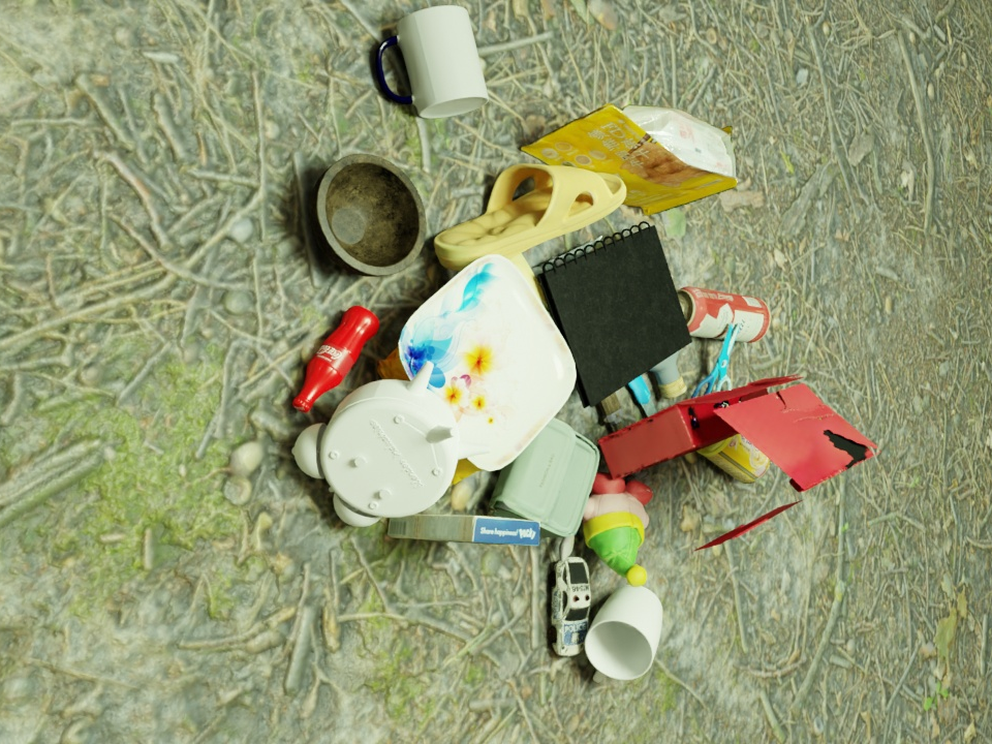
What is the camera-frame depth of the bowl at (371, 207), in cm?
95.0
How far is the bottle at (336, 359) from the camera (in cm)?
92.5
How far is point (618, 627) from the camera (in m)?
1.084
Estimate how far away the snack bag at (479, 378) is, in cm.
103.0
